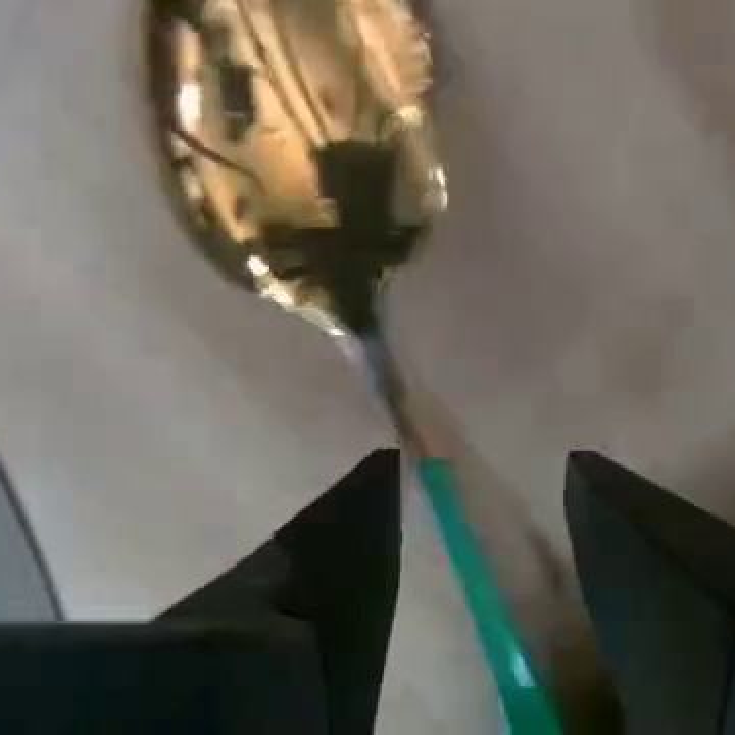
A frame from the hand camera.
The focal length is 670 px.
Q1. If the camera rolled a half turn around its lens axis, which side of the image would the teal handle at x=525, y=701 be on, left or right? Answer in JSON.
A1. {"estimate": "left"}

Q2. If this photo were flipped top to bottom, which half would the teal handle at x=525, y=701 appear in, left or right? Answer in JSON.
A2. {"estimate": "right"}

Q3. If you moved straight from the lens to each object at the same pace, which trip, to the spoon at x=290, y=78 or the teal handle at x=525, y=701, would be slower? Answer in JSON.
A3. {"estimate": "the teal handle"}

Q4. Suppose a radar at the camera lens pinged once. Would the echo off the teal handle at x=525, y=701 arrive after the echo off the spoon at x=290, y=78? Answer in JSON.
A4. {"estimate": "yes"}

